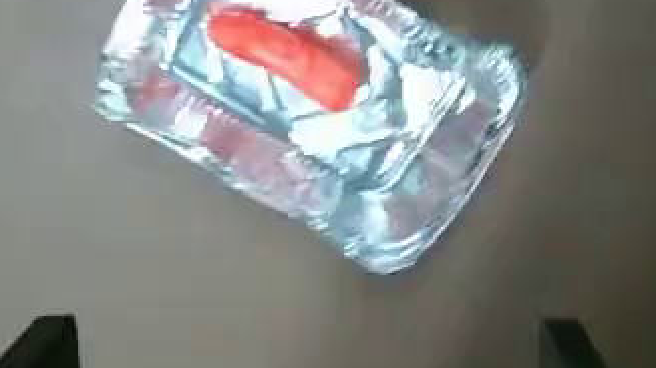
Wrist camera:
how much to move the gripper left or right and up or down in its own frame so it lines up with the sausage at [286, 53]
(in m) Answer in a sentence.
Go 0.037 m to the left and 0.027 m up.
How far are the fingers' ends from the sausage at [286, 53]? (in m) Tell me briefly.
approx 0.305 m
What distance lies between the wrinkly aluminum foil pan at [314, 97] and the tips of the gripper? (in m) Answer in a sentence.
That's about 0.309 m.
